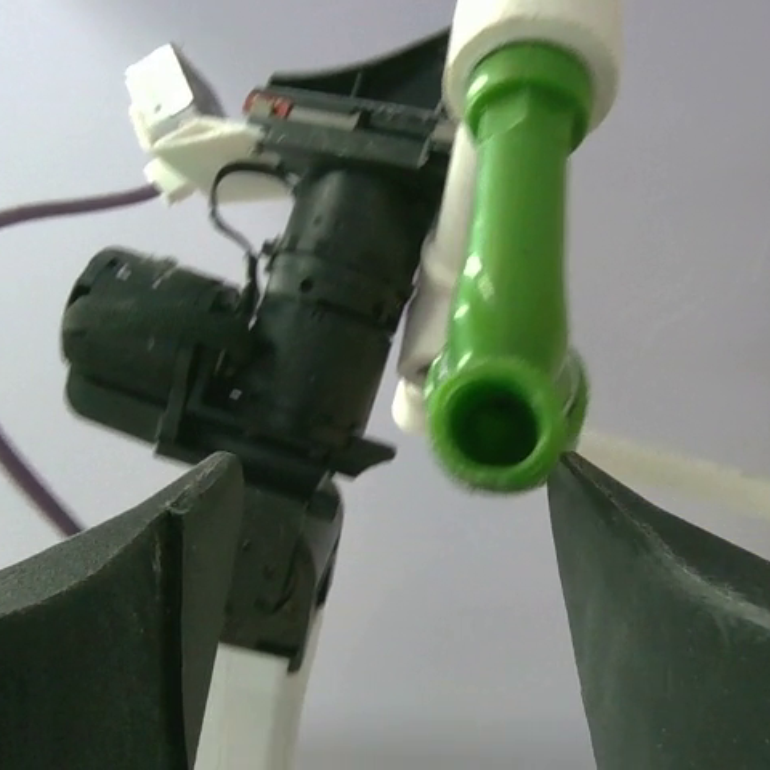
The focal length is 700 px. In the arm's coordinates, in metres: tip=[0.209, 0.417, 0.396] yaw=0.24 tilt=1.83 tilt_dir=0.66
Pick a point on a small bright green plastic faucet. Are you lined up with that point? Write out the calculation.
Small bright green plastic faucet: at (507, 241)
Spot straight below the gripper: right of the image
Offset right in the image ≈ 0.039 m (measured parallel to the ground, though from here the point appears left of the landing spot)
Offset up in the image ≈ -0.034 m
Image right, in the arm's axes = (cos(yaw), sin(yaw)) = (cos(0.24), sin(0.24)) = (0.971, 0.238)
Image up, in the arm's axes = (-sin(yaw), cos(yaw)) = (-0.238, 0.971)
Move = offset right × image right + offset up × image up = 0.039 × (0.971, 0.238) + (-0.034) × (-0.238, 0.971) = (0.046, -0.024) m
New position = tip + move = (0.209, 0.417) + (0.046, -0.024) = (0.255, 0.393) m
Length of the move = √(0.046² + (-0.024)²) = 0.052 m
Lined up (within 0.02 m)? 0.052 ≥ 0.02, so no
